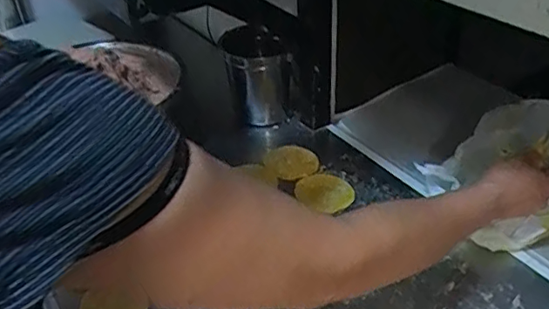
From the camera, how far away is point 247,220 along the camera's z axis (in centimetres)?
35.3

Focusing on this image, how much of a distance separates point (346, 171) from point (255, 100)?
0.636 feet

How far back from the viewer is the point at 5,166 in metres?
0.266

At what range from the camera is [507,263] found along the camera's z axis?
2.199 feet

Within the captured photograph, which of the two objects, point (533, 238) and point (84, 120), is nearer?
point (84, 120)

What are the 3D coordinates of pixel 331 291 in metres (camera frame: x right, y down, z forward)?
(0.045, 0.107, 0.436)

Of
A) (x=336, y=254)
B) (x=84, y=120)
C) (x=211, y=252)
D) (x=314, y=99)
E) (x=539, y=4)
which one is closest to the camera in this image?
(x=84, y=120)

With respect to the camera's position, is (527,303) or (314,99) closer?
(527,303)

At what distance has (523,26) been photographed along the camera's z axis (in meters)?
0.607

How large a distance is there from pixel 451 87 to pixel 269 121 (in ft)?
1.005

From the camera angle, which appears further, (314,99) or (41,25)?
(41,25)

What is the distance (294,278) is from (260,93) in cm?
52.9

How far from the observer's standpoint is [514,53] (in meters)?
1.145

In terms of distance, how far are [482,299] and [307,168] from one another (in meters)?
0.305

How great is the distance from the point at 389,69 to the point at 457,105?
0.160 metres

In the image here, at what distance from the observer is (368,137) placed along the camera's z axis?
0.922 m

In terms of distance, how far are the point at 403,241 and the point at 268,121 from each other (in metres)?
0.504

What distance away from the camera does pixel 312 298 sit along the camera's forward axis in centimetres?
43.4

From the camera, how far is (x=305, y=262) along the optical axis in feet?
1.287

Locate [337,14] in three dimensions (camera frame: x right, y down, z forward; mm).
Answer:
(96, -213, 850)

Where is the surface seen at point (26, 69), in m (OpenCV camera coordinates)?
(-0.121, -0.042, 0.273)

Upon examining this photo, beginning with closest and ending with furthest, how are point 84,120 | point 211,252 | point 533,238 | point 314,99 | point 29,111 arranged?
point 29,111
point 84,120
point 211,252
point 533,238
point 314,99

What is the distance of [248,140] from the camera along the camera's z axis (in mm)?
947
